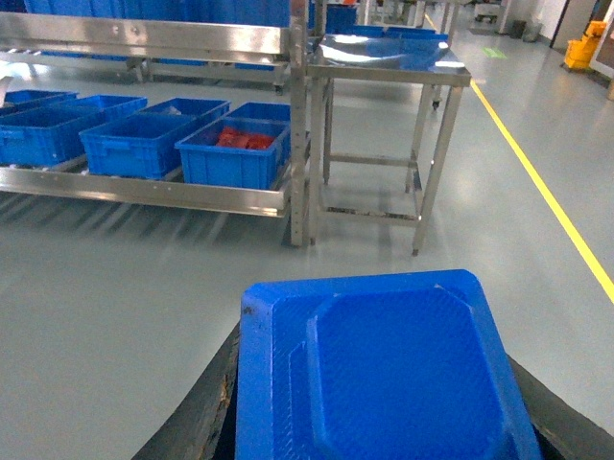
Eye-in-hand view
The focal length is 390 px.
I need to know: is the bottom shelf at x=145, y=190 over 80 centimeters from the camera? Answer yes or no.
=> Yes.
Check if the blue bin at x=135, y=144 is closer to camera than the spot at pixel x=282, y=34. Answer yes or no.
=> No.
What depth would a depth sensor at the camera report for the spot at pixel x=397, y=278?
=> Roughly 7.3 centimeters.
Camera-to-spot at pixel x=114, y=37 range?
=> Roughly 116.3 centimeters.
